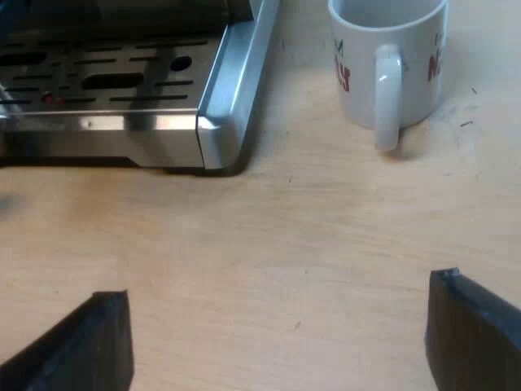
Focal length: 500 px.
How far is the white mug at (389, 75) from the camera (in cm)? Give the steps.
Actual size ≈ 7.8 cm
Edges: (336, 75), (442, 75)
Size in pixels = 442 - 336 = 106 px
Depth = focal length * actual size / size in pixels = 500 * 7.8 / 106 = 36.8 cm
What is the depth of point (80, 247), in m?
0.388
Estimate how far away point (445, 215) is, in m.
0.341
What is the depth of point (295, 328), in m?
0.315
